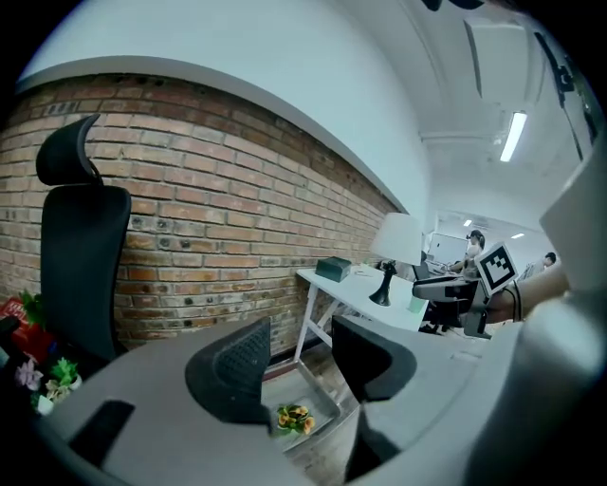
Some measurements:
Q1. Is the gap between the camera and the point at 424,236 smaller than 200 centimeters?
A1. No

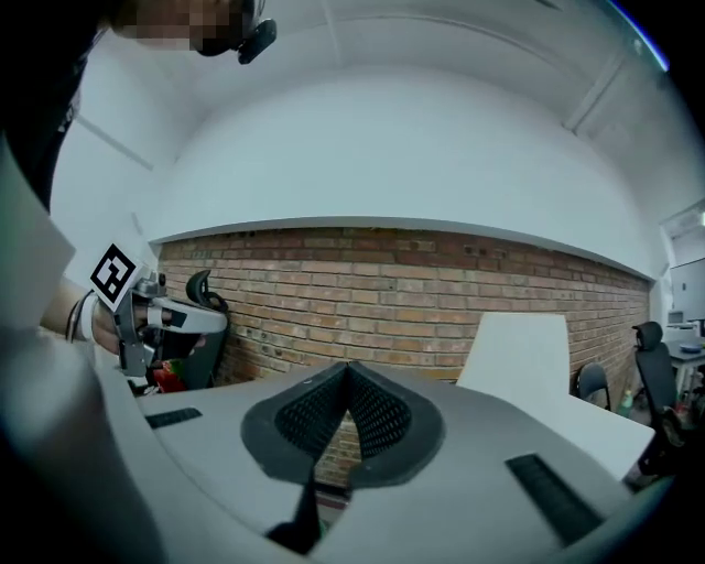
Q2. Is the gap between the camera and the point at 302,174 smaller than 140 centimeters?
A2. Yes

